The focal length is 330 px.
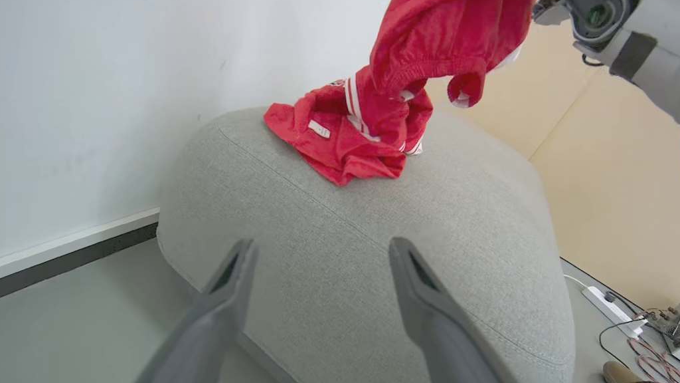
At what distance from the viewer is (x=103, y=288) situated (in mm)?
492

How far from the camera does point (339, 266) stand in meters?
0.344

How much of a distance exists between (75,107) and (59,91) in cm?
2.8

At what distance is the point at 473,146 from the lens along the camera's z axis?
2.437 feet

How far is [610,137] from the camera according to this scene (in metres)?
1.390

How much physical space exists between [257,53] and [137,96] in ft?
0.813

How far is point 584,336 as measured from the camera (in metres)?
1.072

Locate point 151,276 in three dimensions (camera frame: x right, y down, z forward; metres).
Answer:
(-0.345, 0.154, 0.553)

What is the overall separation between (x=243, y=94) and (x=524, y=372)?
0.624 meters

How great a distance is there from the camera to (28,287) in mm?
434

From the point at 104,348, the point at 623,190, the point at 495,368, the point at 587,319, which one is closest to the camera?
the point at 495,368

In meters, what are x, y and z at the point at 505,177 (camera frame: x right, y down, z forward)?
(0.316, -0.026, 0.647)

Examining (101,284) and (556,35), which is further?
(556,35)

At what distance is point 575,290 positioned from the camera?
1.334 meters

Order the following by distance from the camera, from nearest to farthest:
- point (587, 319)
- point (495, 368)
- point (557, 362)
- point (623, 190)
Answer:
point (495, 368), point (557, 362), point (587, 319), point (623, 190)

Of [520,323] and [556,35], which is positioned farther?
[556,35]

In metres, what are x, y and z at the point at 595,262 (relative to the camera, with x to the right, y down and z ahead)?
(1.163, 0.325, 1.497)

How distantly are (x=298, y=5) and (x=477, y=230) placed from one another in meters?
0.532

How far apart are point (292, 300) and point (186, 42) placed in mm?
405

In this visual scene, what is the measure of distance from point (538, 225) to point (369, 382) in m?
0.375

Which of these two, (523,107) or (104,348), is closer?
(104,348)

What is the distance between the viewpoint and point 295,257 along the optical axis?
358 millimetres

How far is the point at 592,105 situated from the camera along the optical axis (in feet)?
4.597
